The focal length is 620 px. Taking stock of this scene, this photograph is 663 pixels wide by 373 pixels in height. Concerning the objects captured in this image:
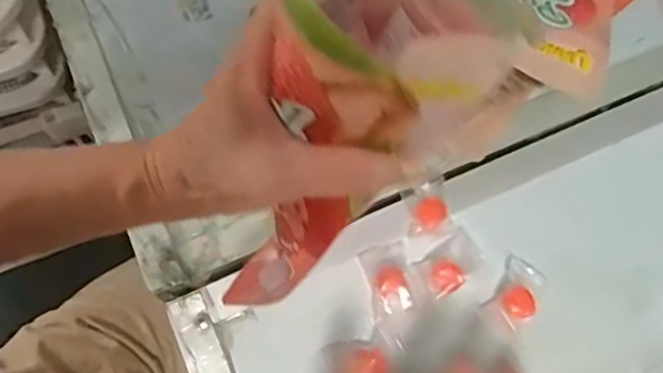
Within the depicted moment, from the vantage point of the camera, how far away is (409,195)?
440mm

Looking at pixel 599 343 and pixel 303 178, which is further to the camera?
pixel 599 343

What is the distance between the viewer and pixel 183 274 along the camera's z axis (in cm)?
40.6

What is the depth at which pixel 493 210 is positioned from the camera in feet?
1.45

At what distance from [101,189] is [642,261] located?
36.5 centimetres

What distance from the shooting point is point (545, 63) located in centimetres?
39.9

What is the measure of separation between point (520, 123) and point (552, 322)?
0.15 m

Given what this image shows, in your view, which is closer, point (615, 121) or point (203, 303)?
point (203, 303)

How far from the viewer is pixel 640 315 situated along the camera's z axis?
16.68 inches

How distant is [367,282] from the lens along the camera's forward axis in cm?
41.5

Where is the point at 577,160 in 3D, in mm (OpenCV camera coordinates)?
(181, -19, 457)

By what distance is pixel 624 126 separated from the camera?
0.47 m

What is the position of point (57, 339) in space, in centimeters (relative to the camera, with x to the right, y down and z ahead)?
(-21.9, 12.2, 49.5)

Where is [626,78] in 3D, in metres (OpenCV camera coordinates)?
(0.229, -0.084, 0.482)

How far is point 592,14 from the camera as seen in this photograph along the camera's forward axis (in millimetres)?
434

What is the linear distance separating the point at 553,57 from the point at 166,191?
26.5cm

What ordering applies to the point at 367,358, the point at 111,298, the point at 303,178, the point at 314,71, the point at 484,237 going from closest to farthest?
the point at 314,71 < the point at 303,178 < the point at 367,358 < the point at 484,237 < the point at 111,298

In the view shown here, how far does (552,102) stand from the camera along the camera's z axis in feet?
1.55

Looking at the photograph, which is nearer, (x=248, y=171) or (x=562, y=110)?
(x=248, y=171)

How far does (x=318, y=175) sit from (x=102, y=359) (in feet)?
1.08

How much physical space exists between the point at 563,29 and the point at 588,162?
103 mm

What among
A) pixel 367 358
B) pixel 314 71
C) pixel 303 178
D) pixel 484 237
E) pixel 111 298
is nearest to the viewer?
pixel 314 71

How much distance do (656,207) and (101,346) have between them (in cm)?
43.7
